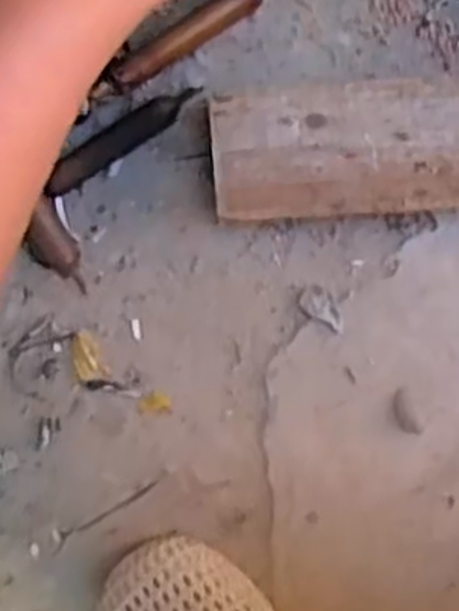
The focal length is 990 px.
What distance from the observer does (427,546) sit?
0.59 meters

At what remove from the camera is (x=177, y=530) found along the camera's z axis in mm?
612

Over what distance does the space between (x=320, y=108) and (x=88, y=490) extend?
0.885 ft

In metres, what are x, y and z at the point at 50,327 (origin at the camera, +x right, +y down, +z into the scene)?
(-0.108, 0.013, 0.611)

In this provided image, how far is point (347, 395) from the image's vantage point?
1.928 feet

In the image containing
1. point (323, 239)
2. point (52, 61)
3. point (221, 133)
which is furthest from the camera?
point (323, 239)

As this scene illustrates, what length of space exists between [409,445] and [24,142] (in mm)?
346

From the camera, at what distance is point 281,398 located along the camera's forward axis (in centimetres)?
59.6

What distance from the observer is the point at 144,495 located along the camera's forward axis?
0.61 m

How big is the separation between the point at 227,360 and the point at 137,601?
14.6cm

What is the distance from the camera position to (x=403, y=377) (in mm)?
580

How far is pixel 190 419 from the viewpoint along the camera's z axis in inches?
23.87

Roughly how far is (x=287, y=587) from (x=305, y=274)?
0.621ft

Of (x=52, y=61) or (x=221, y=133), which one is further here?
(x=221, y=133)

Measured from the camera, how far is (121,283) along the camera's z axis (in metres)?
0.60

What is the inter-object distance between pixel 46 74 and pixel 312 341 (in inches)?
12.25

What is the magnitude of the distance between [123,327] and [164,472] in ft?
0.30

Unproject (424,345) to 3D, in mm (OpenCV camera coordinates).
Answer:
(114, 23, 577)

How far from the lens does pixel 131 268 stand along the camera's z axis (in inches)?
23.72

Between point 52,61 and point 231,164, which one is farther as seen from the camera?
point 231,164

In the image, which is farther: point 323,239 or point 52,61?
point 323,239

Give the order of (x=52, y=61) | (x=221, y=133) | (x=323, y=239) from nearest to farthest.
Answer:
(x=52, y=61)
(x=221, y=133)
(x=323, y=239)

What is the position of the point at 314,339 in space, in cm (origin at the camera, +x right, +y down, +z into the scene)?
(5.1, 2.0, 58.9)
